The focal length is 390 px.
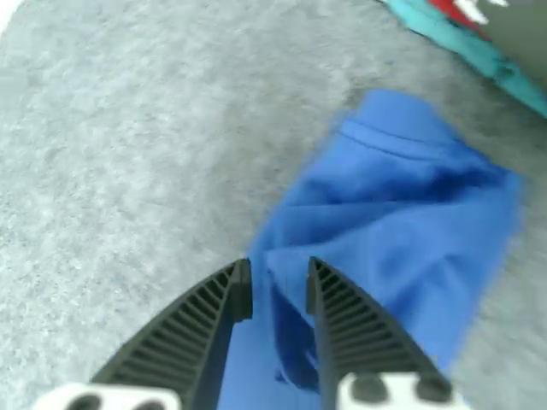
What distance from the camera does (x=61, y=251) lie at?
9.43 inches

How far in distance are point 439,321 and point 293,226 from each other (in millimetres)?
70

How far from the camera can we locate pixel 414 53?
0.211m

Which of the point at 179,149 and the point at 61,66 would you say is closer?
the point at 179,149

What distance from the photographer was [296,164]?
0.215 m

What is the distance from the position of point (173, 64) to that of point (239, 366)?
184 mm

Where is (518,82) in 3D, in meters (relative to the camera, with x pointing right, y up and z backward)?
(0.118, 0.059, -0.186)

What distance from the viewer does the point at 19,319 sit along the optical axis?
23.8cm

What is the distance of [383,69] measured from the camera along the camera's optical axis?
213 mm

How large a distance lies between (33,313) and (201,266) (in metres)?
0.112

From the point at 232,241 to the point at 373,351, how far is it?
5.36 inches

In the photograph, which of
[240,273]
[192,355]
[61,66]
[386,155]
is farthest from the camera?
[61,66]

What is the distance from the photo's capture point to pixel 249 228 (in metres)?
0.215

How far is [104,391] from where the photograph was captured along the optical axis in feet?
0.240

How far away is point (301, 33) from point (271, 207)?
0.346 feet

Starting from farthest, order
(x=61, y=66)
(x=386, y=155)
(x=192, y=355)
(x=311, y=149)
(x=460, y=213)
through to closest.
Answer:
(x=61, y=66) → (x=311, y=149) → (x=386, y=155) → (x=460, y=213) → (x=192, y=355)

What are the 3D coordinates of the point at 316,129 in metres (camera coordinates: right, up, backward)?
(0.025, 0.043, -0.216)

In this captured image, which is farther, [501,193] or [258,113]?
[258,113]

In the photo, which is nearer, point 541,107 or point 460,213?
point 460,213

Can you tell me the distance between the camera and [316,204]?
6.89 inches

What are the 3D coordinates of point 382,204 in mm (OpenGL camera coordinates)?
(48, 0, -167)

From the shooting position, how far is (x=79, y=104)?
0.844 ft

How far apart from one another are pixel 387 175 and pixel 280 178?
62 mm
